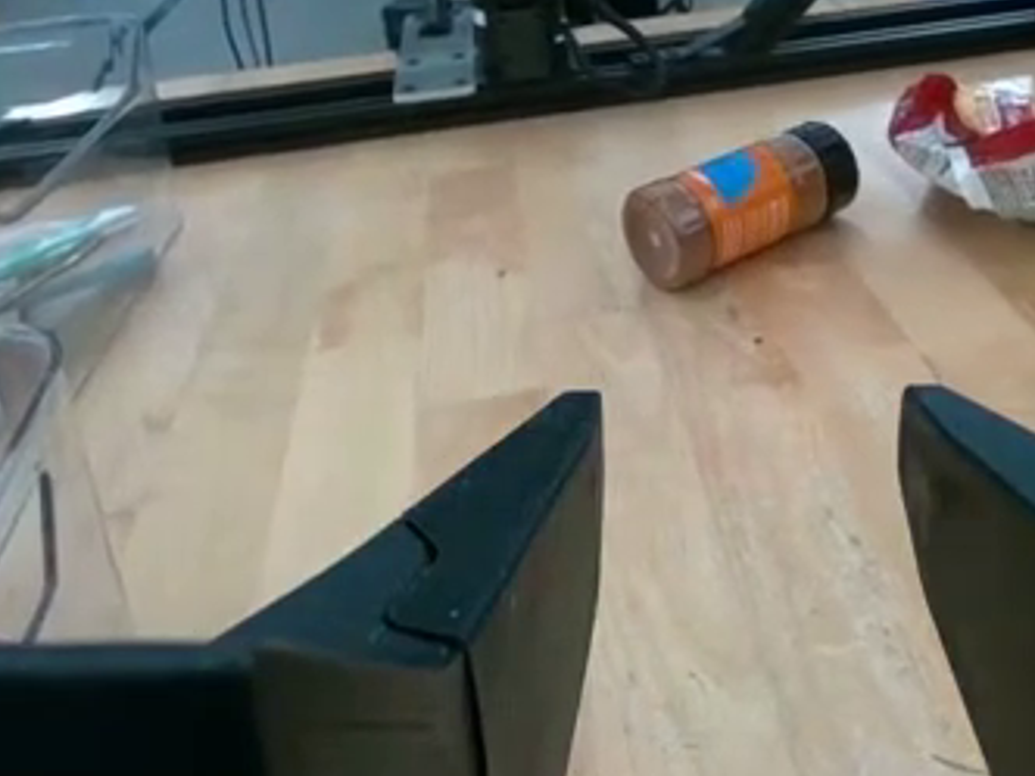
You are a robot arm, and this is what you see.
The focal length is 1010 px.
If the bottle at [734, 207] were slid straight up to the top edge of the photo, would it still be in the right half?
yes
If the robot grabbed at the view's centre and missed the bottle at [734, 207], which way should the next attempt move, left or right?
right
